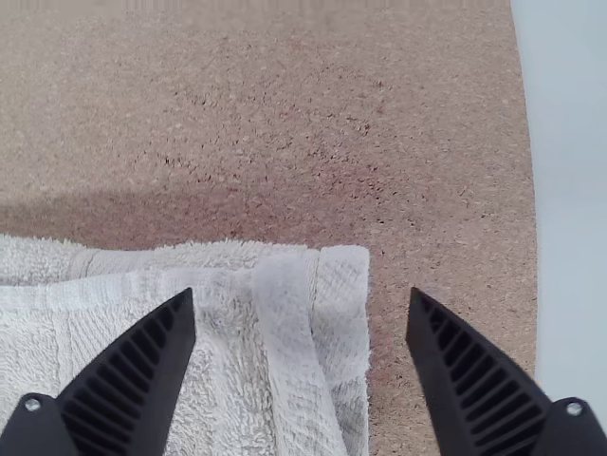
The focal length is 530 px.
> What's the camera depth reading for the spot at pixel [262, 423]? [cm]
15.5cm
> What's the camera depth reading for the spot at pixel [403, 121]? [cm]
17.9cm
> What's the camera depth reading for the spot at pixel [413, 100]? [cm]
18.1cm
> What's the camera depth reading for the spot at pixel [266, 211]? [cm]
17.4cm
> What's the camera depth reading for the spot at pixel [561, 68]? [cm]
18.7cm
